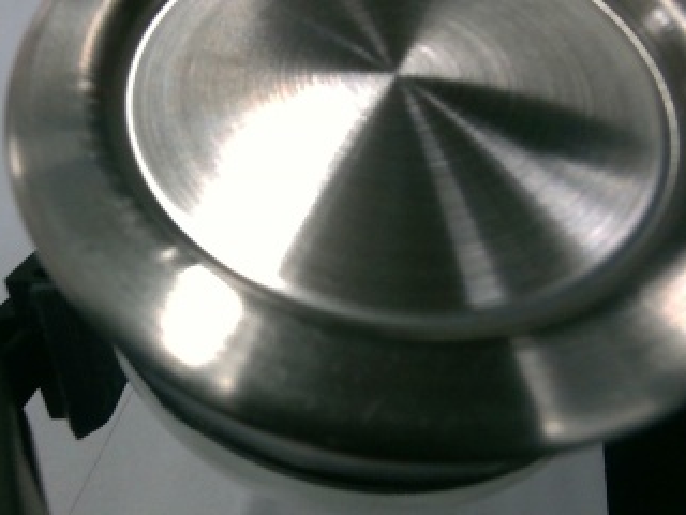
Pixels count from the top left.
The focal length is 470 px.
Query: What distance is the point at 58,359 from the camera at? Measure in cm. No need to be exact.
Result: The depth is 8 centimeters.
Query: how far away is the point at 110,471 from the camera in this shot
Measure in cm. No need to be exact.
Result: Approximately 18 centimeters.
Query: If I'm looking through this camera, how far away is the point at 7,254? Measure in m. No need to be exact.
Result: That's 0.22 meters.
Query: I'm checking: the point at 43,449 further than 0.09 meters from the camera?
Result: yes
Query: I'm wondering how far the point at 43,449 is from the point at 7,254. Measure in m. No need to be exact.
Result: About 0.10 meters, straight-line.
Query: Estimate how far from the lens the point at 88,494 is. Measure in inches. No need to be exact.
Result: Looks like 7 inches.
